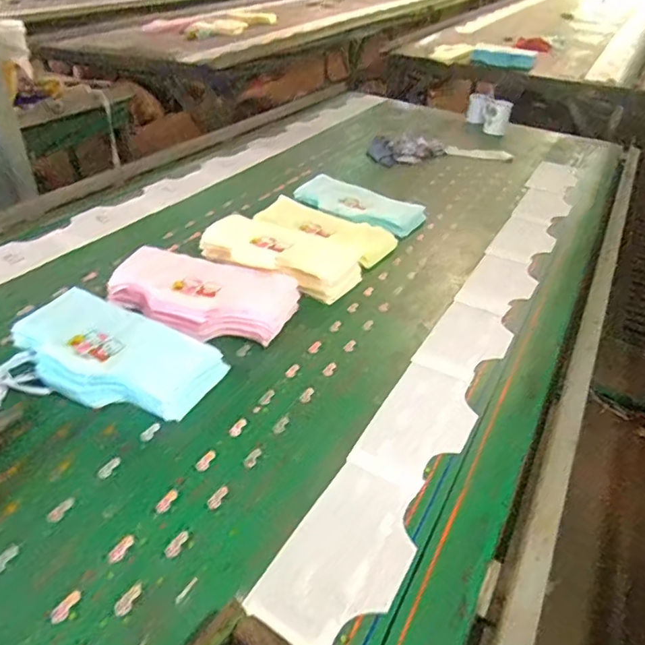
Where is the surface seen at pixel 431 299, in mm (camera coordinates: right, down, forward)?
(227, -48, 1115)

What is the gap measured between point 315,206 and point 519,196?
0.660m

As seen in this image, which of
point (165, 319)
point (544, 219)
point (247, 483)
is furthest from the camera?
point (544, 219)

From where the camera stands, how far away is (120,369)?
81.8 centimetres

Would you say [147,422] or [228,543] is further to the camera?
[147,422]

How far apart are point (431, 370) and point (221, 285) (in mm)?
414

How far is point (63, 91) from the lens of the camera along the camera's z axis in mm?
2095

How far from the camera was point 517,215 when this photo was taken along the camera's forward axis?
1.441 metres

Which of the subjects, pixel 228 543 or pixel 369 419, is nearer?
pixel 228 543

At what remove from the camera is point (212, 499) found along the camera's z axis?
2.253 ft

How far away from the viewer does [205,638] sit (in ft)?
1.692

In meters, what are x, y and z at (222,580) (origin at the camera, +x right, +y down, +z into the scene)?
(-0.112, 0.289, 0.599)

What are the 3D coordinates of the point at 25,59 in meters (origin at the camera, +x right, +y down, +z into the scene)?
(-1.241, -1.098, 2.233)

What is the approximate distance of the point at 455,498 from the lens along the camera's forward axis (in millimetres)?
733

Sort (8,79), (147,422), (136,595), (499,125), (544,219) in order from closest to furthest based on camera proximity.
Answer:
(136,595)
(147,422)
(544,219)
(8,79)
(499,125)

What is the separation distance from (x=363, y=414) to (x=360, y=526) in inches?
8.00

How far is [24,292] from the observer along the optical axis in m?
1.086

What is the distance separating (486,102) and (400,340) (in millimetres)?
1604

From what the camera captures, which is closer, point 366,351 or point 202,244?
point 366,351

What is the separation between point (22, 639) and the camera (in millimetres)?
540

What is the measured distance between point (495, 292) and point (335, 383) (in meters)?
0.506

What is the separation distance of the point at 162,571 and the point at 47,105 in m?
2.041

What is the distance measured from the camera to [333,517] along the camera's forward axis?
668 mm
